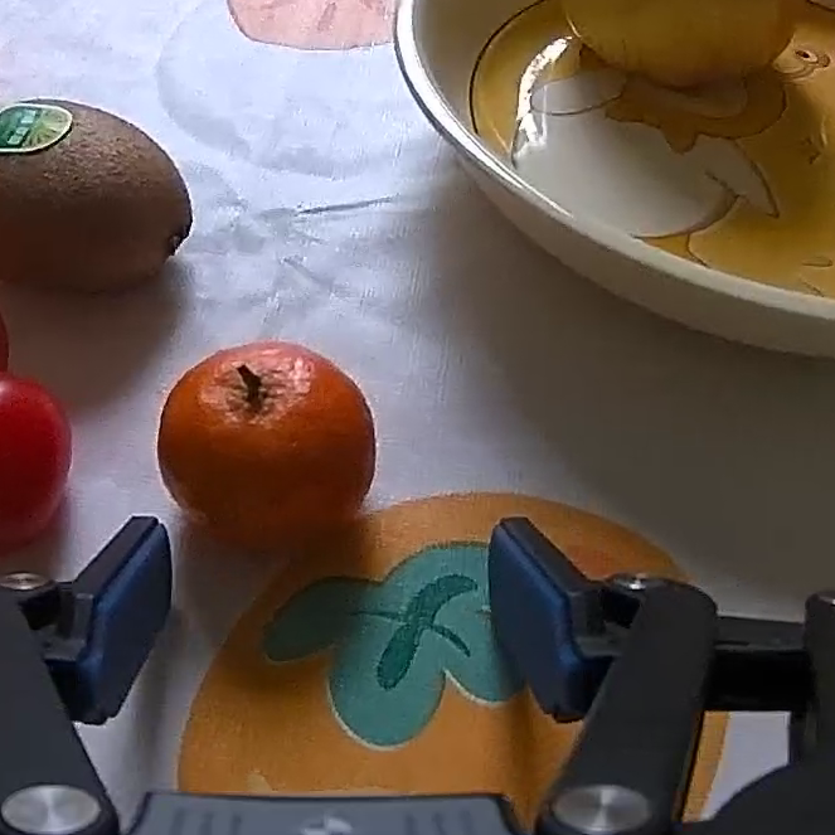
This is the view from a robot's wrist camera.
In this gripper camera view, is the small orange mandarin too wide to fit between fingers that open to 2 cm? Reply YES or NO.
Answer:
YES
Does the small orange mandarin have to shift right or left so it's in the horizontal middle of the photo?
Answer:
right
